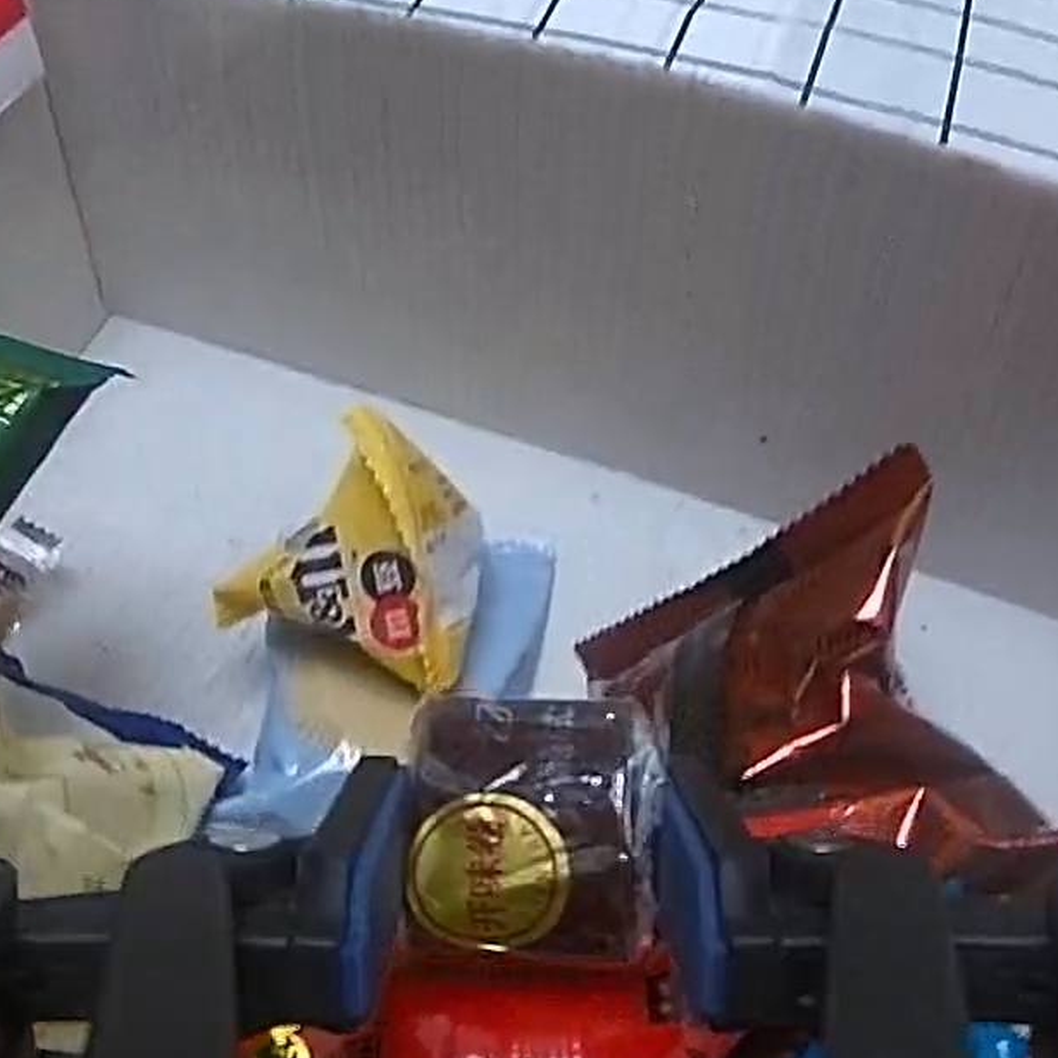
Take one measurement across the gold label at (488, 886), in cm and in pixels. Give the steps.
Actual span: about 1.8 cm
Edges: (488, 791), (488, 950)
Span in the image = 950 - 791 = 159 px
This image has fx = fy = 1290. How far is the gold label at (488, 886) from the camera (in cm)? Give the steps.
Depth = focal length * actual span / span in the image = 1290 * 1.8 / 159 = 14.6 cm
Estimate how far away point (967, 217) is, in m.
0.213
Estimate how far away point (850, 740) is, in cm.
19.7
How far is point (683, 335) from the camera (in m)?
0.262
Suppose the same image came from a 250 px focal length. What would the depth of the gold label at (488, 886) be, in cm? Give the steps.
Depth = focal length * actual span / span in the image = 250 * 1.8 / 159 = 2.8 cm
